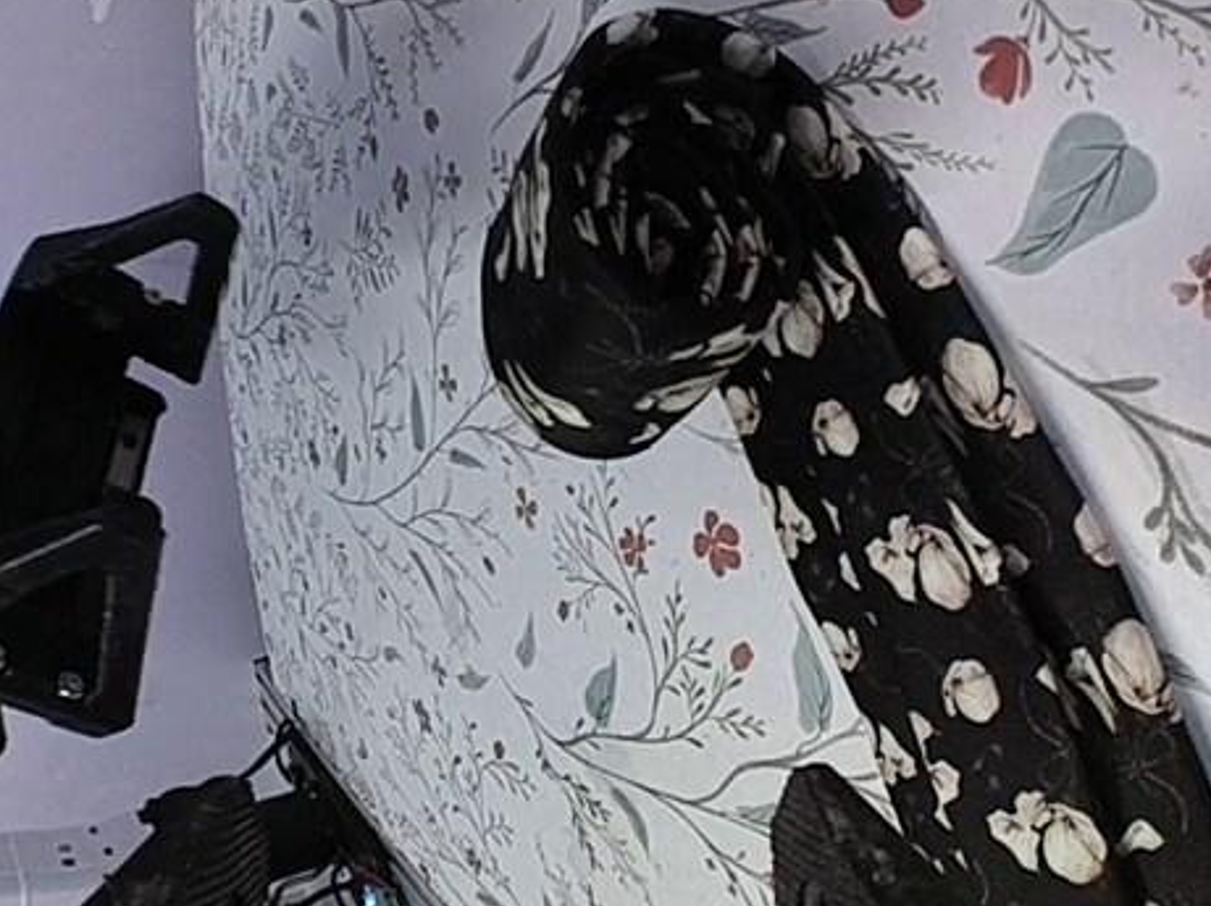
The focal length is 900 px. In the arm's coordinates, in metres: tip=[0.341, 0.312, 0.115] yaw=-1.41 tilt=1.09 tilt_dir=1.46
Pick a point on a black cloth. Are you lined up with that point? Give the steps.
Black cloth: at (692, 242)
Spot straight below the gripper: (985, 594)
Gap right in the image ≈ -0.063 m
Gap up in the image ≈ 0.056 m
Image right, in the arm's axes = (cos(yaw), sin(yaw)) = (cos(-1.41), sin(-1.41)) = (0.160, -0.987)
Image up, in the arm's axes = (-sin(yaw), cos(yaw)) = (0.987, 0.160)
Move = gap right · image right + gap up · image up = -0.063 · (0.160, -0.987) + 0.056 · (0.987, 0.160) = (0.045, 0.071) m
Target = tip + move = (0.341, 0.312) + (0.045, 0.071) = (0.386, 0.383) m
Length of the move = √(0.045² + 0.071²) = 0.084 m
Lined up (within 0.02 m)? 0.084 ≥ 0.02, so no
